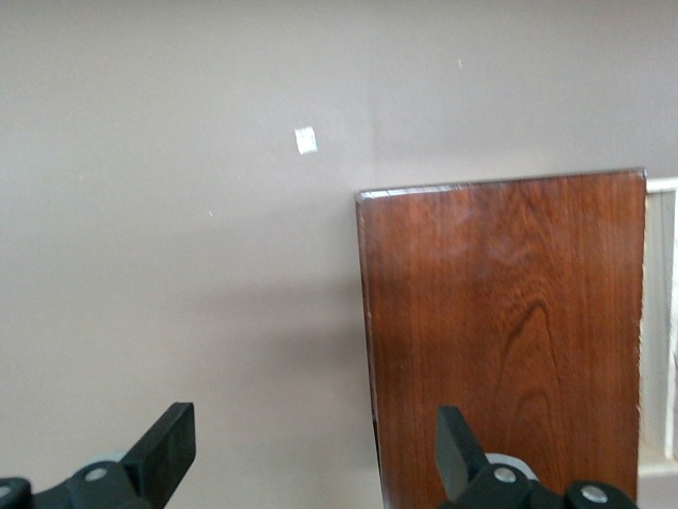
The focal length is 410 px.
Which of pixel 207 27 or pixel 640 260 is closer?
pixel 640 260

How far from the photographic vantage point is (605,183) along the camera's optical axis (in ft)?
1.20

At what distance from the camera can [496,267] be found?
0.38 metres

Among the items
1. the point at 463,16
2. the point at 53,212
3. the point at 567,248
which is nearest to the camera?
the point at 567,248

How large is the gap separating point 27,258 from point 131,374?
22.3 cm

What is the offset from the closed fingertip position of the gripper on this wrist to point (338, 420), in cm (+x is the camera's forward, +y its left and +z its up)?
(45.7, -0.5, -18.2)

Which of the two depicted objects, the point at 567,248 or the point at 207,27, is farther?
the point at 207,27

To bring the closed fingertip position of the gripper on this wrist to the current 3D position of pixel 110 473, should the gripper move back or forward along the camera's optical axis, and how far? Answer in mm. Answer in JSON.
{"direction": "back", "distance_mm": 58}

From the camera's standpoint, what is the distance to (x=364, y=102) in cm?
55.2

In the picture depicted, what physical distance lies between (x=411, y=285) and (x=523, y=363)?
133 millimetres

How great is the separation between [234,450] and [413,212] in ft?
1.58

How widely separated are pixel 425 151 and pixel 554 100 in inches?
7.34

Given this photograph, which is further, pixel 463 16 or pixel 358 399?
pixel 358 399

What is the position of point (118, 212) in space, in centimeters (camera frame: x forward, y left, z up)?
(57.3, 31.5, 6.5)

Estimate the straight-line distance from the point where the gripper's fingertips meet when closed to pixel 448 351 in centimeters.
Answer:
25.0

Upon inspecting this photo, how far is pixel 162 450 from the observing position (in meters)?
0.12

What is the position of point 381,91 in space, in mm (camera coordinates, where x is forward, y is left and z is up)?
(550, -53, 225)

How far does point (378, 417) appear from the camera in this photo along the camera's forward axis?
400 mm

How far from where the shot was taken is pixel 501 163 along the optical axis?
22.21 inches

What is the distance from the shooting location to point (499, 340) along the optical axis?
0.39 metres

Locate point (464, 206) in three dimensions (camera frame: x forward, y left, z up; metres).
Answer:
(0.366, -0.109, 0.047)

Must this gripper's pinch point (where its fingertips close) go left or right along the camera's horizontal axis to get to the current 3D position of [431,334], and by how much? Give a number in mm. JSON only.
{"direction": "right", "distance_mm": 94}

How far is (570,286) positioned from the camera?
0.38 meters

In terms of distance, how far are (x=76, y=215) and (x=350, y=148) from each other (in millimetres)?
395

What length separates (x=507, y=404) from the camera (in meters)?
0.40

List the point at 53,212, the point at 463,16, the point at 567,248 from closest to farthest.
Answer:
the point at 567,248 < the point at 463,16 < the point at 53,212

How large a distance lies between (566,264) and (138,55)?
0.58m
